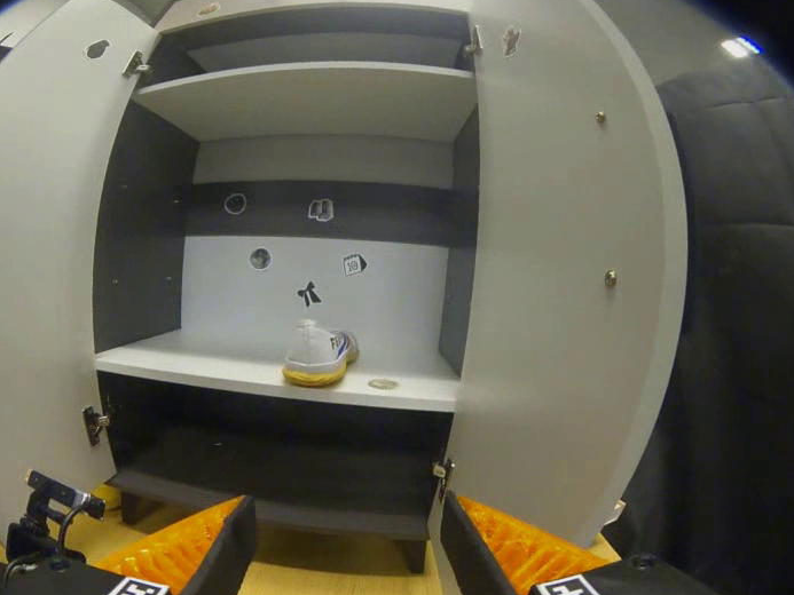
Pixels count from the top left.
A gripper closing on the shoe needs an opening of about 0.06 m.
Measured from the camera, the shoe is 0.38 m away.
